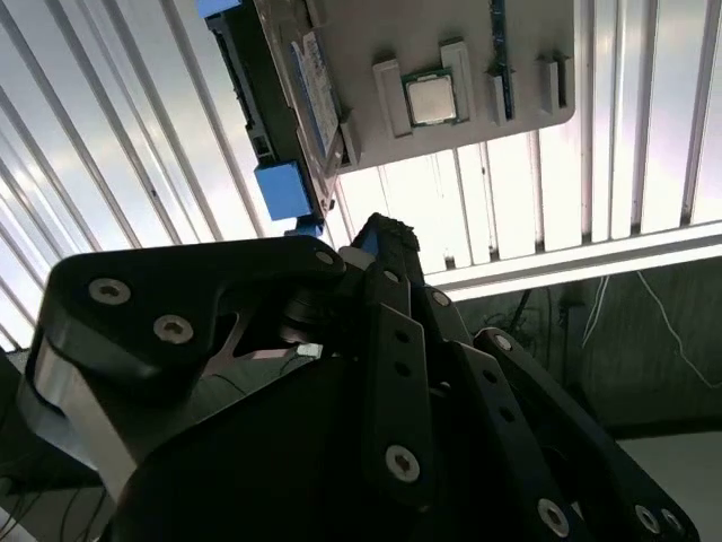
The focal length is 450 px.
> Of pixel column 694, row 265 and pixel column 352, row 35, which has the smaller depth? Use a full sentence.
Checking pixel column 694, row 265 against pixel column 352, row 35, the one with less depth is pixel column 352, row 35.
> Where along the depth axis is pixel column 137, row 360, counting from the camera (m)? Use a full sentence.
The camera sees pixel column 137, row 360 at a depth of 0.066 meters.
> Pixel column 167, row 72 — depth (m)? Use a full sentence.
Looking through the camera, pixel column 167, row 72 is about 0.335 meters away.
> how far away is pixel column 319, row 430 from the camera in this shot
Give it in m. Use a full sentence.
Pixel column 319, row 430 sits 0.072 meters from the camera.
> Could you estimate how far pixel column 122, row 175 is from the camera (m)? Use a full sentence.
Pixel column 122, row 175 has a depth from the camera of 0.381 meters.
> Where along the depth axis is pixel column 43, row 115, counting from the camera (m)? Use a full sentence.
Pixel column 43, row 115 lies at roughly 0.356 meters from the camera.
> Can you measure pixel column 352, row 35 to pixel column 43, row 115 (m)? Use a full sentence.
The segment joining pixel column 352, row 35 and pixel column 43, row 115 has a length of 0.257 meters.
